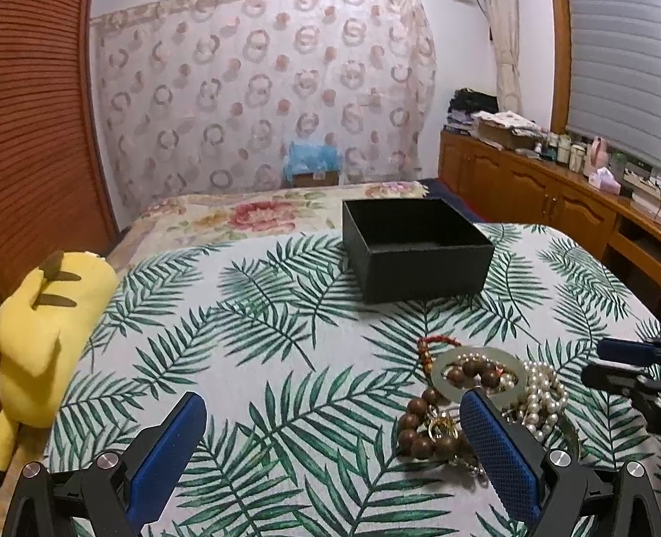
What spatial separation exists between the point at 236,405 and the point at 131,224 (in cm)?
129.8

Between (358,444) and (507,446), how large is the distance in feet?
0.41

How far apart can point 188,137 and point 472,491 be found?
222.4cm

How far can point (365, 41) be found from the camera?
1722mm

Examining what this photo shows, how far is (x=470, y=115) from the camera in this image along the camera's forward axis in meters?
1.83

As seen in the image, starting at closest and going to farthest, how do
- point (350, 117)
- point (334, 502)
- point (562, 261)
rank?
point (334, 502)
point (562, 261)
point (350, 117)

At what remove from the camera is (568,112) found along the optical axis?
4.564 feet

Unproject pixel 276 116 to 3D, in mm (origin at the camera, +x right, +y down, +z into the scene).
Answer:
(-355, -1021, 1915)

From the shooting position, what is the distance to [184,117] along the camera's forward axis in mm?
1750

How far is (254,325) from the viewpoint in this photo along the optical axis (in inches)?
10.53

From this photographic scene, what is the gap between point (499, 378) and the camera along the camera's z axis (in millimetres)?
179

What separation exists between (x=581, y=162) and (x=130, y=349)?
1970mm

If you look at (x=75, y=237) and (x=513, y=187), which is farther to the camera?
(x=513, y=187)

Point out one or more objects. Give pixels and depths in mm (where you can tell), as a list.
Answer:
- wooden wardrobe (16,135)
- wooden cabinet (564,201): 1172 mm
- pale jade bangle (480,364)
- open empty black box (416,258): 263 mm
- yellow plush toy (42,324)
- white pearl strand (541,391)

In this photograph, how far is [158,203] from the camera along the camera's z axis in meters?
1.29

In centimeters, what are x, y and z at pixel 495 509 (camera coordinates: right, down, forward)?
(9.7, 13.6, 12.4)

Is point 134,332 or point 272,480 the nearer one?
point 272,480

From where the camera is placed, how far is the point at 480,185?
1818 mm
